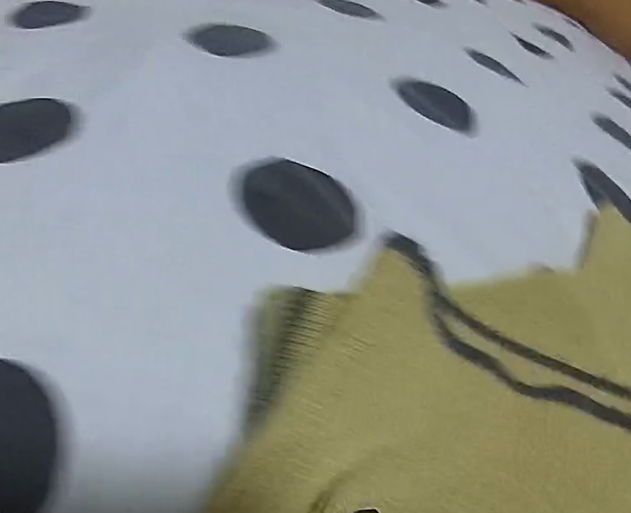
Estimate depth: the white bedspread at pixel column 31, row 279. (Unit: mm)
Answer:
About 178 millimeters.
The spot at column 582, row 305 — depth (mm)?
Answer:
Estimated at 234 millimeters.
does the camera sit more than 300 millimeters from the spot at column 160, row 424
Write 1 for yes and 0 for no.
Answer:
0
